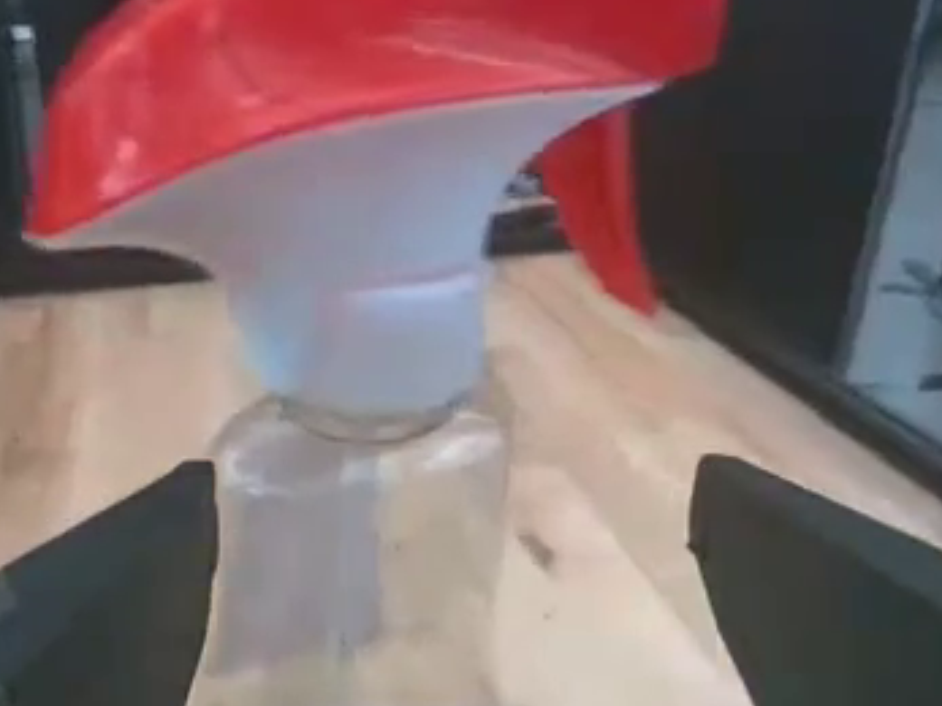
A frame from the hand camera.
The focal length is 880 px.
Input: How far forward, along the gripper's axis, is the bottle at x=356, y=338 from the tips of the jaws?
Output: 2.1 cm.
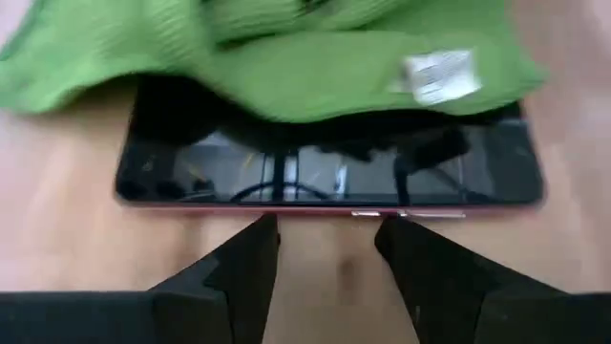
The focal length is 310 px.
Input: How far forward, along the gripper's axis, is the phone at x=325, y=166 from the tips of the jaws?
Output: 0.8 cm.
